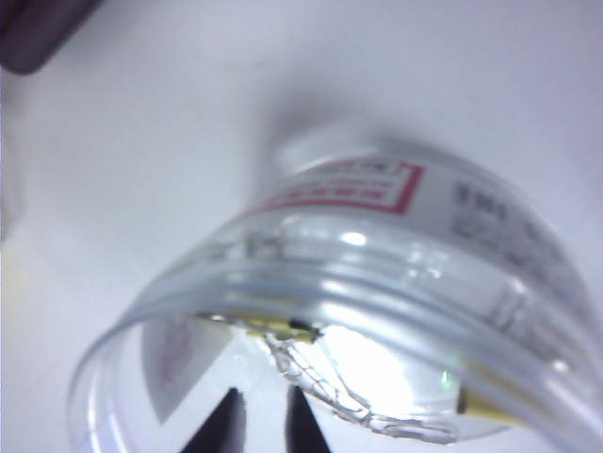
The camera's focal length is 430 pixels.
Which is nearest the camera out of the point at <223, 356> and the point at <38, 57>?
The point at <38, 57>.

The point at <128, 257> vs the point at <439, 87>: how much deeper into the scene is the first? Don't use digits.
Six centimetres.

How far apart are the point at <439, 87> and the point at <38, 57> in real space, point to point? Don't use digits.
Ten centimetres.

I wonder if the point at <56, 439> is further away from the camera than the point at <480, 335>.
Yes.

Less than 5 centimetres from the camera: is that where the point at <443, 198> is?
No.

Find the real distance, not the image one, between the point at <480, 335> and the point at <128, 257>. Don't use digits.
Twelve centimetres.

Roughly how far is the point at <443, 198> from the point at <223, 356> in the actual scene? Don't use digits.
Eleven centimetres.

